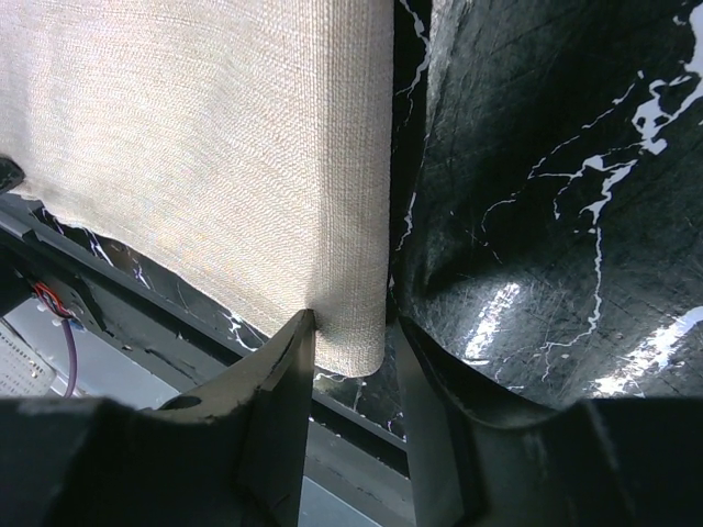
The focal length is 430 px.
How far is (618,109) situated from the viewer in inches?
3.31

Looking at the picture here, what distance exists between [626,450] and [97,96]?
0.641 feet

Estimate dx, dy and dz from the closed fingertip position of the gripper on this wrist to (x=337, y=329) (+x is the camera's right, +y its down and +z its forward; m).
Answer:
(-0.005, 0.002, 0.001)

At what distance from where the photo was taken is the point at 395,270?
0.148 m

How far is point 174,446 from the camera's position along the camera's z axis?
45 mm

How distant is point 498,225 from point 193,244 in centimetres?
13.0

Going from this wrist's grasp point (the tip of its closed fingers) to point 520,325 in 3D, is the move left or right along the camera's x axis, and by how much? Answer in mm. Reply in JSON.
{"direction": "right", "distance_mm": 53}

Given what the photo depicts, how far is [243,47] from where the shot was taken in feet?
0.361

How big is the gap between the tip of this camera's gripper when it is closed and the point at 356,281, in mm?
21

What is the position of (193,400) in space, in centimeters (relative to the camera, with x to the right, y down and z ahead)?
(-2.9, 2.3, 7.6)

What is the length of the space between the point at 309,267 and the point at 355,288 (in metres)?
0.018

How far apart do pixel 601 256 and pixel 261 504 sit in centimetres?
9.4

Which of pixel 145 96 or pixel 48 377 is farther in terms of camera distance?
pixel 48 377

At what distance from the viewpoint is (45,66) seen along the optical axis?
16.9 cm

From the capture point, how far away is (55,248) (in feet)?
1.125

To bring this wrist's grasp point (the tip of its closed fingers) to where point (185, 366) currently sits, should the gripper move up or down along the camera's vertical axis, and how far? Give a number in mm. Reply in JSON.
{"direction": "down", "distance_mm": 60}

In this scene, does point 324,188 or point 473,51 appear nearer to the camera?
point 473,51

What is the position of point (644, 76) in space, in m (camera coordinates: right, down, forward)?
(0.053, -0.036, 0.079)

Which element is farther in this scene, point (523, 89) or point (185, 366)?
point (185, 366)

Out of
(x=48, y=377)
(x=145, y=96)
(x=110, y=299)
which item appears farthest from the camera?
(x=48, y=377)

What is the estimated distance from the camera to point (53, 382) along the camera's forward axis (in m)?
0.944

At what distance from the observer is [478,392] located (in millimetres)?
81

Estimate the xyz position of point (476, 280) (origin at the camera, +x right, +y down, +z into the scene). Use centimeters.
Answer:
(3.7, 0.4, 13.2)

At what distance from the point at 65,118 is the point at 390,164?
15.7 centimetres

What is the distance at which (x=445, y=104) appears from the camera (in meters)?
0.102

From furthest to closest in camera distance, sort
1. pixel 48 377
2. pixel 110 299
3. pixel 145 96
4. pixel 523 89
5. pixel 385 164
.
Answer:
pixel 48 377
pixel 110 299
pixel 145 96
pixel 385 164
pixel 523 89

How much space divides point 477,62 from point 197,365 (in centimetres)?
30.5
